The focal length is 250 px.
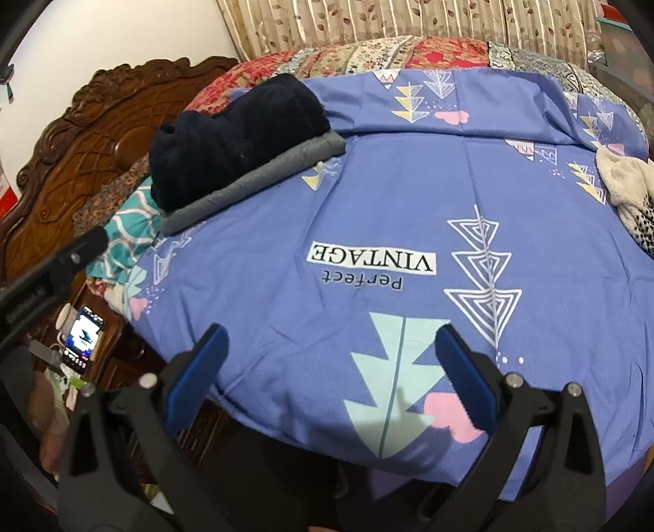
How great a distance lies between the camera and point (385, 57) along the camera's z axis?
55.1cm

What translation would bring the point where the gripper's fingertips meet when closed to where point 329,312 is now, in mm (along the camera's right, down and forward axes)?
(-2, 24, 160)

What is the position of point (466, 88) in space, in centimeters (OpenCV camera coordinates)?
(33.9, -42.6, 45.1)

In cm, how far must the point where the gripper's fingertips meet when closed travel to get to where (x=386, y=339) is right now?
14.4

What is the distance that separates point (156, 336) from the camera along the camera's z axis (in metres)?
0.34

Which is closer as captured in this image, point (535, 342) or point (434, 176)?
point (535, 342)

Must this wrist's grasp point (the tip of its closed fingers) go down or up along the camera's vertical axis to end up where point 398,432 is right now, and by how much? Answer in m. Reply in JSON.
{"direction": "down", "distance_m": 0.117}

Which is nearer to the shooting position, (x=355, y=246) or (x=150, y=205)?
(x=355, y=246)

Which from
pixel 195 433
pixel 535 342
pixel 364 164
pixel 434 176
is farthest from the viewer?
pixel 195 433

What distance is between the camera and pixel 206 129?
480mm

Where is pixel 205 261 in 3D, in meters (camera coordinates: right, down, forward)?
(-0.228, 0.004, 0.421)

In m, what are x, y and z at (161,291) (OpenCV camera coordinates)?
(-0.324, 0.060, 0.403)

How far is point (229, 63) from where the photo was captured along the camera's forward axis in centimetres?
103.5

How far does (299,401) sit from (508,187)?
17.57 inches

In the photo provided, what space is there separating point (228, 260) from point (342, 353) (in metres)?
0.26

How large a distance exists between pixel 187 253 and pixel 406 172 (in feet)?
1.50

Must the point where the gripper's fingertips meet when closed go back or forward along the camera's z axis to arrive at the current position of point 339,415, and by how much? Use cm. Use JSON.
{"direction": "forward", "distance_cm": 7.8}

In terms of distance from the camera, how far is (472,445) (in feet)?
0.49

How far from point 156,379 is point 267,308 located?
24.6 centimetres

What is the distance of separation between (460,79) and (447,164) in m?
0.30

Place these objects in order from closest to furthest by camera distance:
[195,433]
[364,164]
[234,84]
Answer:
1. [364,164]
2. [195,433]
3. [234,84]

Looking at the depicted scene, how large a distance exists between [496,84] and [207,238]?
775 millimetres

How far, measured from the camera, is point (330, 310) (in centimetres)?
29.1

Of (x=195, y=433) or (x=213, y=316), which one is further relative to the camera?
(x=195, y=433)

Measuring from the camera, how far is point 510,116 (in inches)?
16.12

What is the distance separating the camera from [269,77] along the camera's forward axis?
68.5cm

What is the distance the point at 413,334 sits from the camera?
0.809ft
